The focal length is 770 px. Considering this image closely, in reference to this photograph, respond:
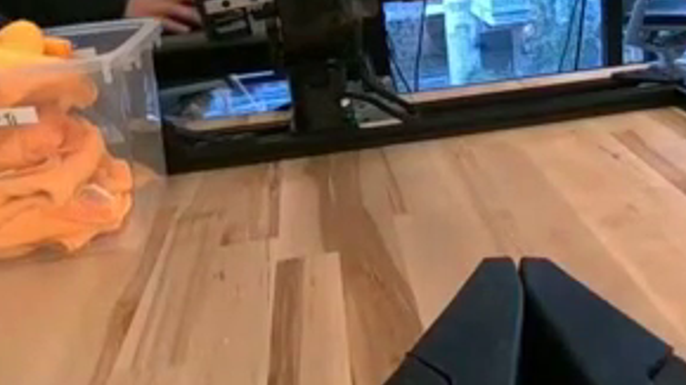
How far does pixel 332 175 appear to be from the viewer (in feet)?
2.324

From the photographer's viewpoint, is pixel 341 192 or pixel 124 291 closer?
pixel 124 291

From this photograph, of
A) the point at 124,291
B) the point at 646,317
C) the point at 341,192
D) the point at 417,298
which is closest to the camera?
the point at 646,317

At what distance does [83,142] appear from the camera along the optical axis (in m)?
0.589

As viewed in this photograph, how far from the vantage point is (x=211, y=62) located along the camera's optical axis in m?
1.140

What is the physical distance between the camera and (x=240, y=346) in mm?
461

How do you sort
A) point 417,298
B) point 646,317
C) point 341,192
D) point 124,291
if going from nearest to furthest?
point 646,317 → point 417,298 → point 124,291 → point 341,192

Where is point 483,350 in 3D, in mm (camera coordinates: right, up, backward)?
(14, -16, -75)

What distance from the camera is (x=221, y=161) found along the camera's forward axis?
30.38 inches

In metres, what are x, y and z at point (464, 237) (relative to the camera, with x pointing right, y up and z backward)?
(0.089, -0.032, -0.549)

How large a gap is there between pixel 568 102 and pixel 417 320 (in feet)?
1.349

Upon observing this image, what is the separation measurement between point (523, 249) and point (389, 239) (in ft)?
0.328

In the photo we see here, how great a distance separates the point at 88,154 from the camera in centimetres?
59.5

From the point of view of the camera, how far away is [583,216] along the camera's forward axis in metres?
0.554

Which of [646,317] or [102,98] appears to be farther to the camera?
[102,98]

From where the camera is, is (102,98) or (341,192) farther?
(341,192)

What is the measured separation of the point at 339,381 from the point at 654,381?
357 millimetres

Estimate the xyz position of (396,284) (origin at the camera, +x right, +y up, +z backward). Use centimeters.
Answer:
(3.6, -5.9, -50.1)

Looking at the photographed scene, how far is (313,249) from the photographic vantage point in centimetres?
56.9

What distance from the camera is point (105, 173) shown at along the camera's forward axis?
2.021ft

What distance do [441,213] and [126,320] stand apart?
0.775 ft

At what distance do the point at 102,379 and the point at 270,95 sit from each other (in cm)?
62.1

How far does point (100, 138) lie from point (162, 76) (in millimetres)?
574
